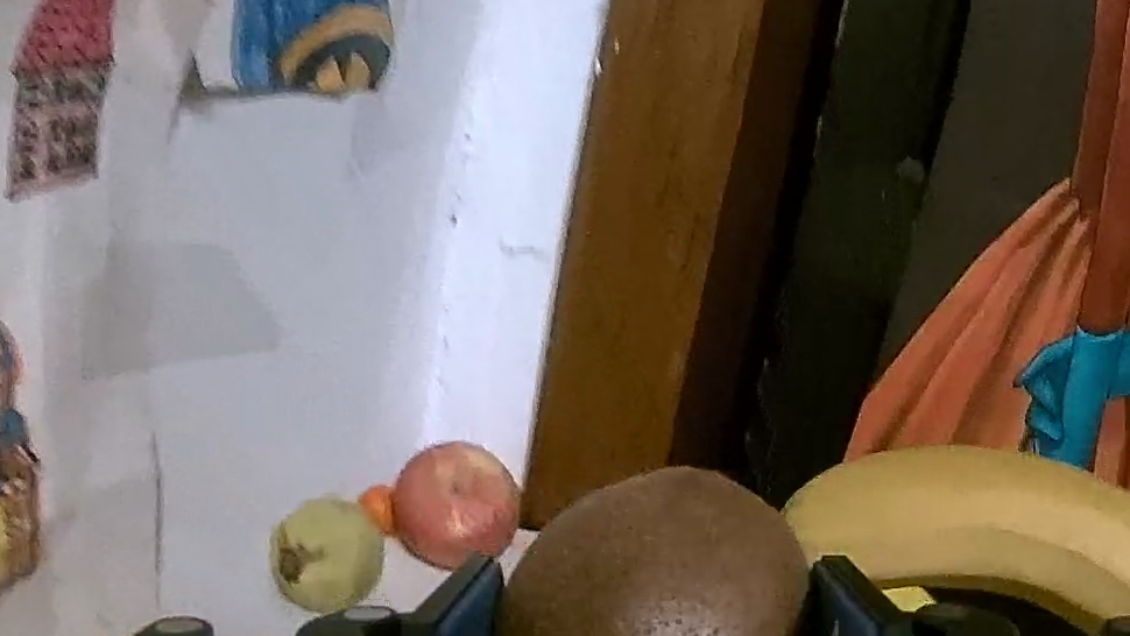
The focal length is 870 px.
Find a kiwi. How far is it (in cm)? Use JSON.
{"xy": [648, 623], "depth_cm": 12.1}
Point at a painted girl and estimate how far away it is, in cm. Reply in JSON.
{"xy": [1114, 138], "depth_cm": 68.7}
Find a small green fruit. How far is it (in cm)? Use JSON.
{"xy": [325, 555], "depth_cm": 36.3}
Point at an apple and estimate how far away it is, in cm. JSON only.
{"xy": [454, 503], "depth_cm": 41.8}
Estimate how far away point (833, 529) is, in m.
0.179
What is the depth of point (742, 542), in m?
0.133
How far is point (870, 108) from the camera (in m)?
0.622
